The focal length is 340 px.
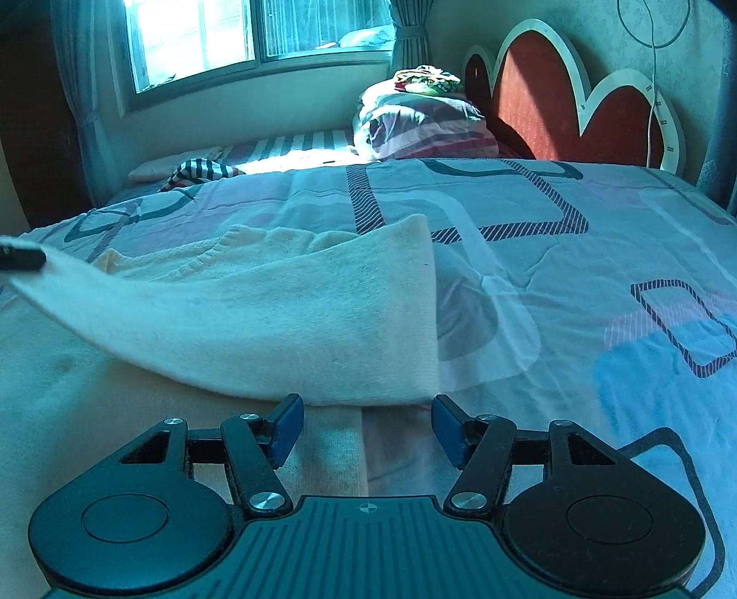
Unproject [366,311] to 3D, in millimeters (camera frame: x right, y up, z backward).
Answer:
(-1, 3, -163)

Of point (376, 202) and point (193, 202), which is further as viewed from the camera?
point (193, 202)

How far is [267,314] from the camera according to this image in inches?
6.80

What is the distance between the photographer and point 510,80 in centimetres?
110.6

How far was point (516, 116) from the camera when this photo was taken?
115.5cm

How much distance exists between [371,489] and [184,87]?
2.172m

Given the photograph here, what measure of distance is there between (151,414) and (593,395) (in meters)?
0.248

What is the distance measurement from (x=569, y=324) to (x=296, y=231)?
0.231m

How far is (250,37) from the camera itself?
1.340 metres

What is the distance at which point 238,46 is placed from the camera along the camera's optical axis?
4.635 feet

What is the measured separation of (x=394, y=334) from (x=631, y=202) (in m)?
0.434

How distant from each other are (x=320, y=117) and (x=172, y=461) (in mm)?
1992

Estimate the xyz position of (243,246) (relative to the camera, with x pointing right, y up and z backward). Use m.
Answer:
(-0.107, 0.061, -0.277)

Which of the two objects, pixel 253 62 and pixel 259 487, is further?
pixel 253 62

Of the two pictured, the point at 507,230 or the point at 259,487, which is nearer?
the point at 259,487

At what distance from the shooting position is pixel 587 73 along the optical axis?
71.8 cm

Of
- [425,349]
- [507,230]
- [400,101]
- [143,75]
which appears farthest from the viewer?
[143,75]

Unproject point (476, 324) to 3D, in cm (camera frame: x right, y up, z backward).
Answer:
(6.8, -0.4, -21.0)

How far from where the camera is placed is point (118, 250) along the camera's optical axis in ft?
1.036

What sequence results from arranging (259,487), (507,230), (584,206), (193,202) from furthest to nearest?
(193,202) > (584,206) > (507,230) > (259,487)

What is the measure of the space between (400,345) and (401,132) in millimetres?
1213

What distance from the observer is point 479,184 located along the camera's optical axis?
37.1cm

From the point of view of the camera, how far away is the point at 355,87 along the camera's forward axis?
1592 mm
